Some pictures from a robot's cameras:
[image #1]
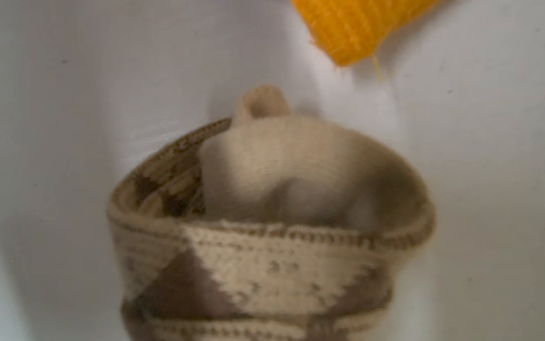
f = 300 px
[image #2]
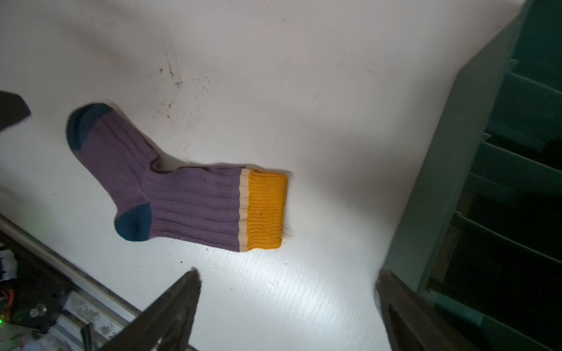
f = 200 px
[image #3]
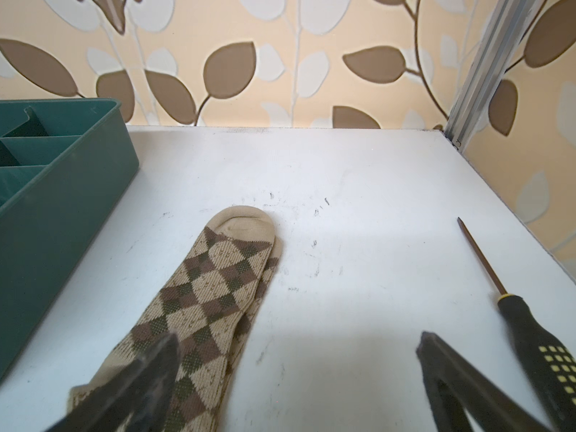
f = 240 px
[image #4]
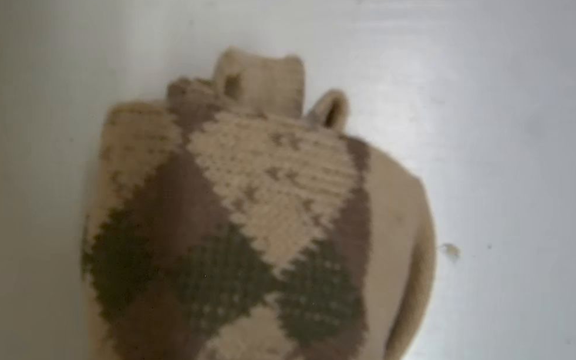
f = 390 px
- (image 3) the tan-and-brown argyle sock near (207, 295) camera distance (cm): 20.8
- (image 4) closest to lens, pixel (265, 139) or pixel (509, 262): pixel (265, 139)
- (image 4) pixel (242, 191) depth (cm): 6.3
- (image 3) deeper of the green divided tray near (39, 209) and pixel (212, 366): green divided tray near (39, 209)
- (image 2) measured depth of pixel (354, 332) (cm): 21.7
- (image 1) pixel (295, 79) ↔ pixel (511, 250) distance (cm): 8.4
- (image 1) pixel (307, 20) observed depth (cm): 7.8
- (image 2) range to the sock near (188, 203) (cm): 23.8
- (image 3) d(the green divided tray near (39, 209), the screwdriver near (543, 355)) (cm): 38.0
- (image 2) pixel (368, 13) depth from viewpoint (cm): 25.1
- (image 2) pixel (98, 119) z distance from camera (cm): 25.1
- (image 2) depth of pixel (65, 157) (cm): 27.1
